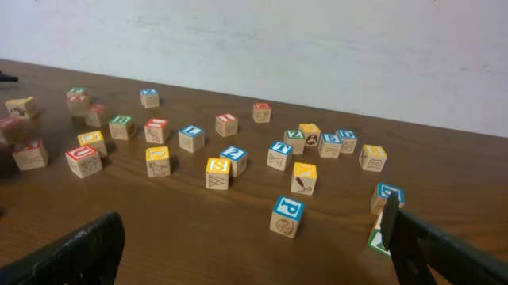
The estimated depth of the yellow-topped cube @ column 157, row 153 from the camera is 35.4cm.
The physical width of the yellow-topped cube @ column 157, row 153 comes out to 2.9cm.
